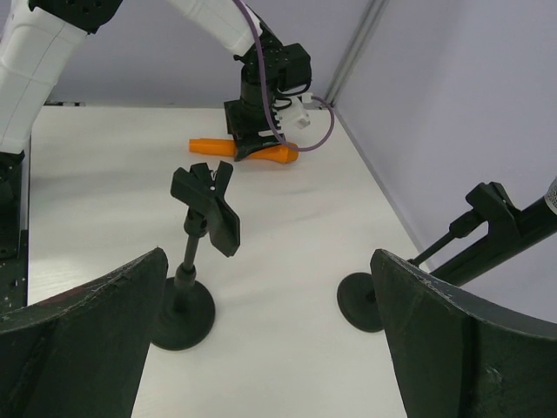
what depth is the mic near (534, 222) at
Roughly is fine.
=> About 13 inches
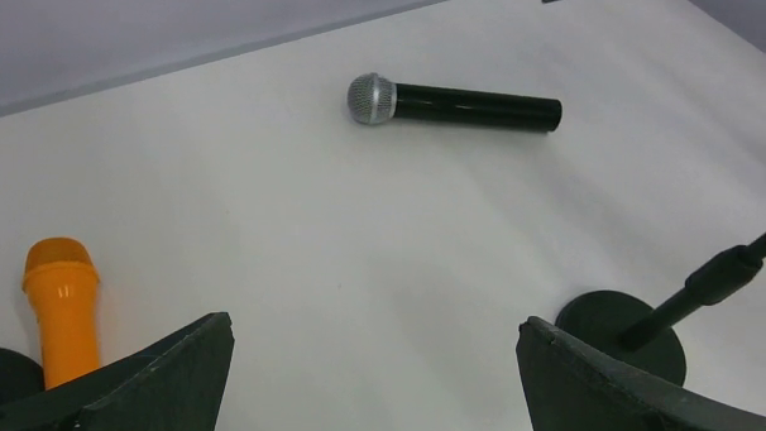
what depth is the orange microphone at
Roughly is fine.
=> About 14 inches
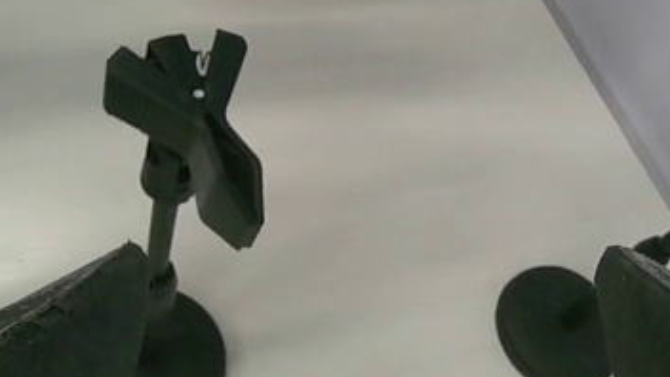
what depth is the black clip stand near (172, 92) at
Roughly is fine.
=> About 10 inches
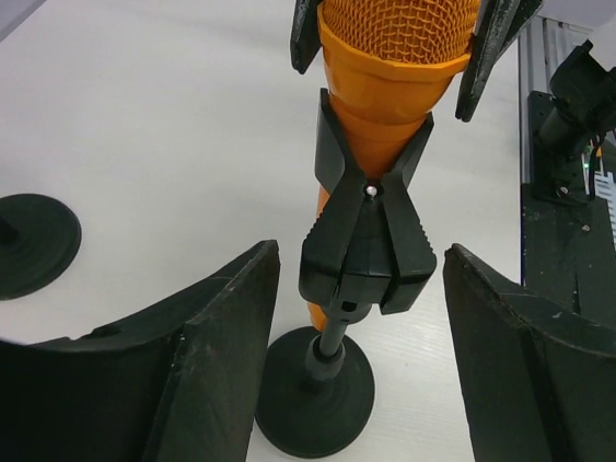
what depth is the microphone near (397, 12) at
Roughly is fine.
=> About 4 inches
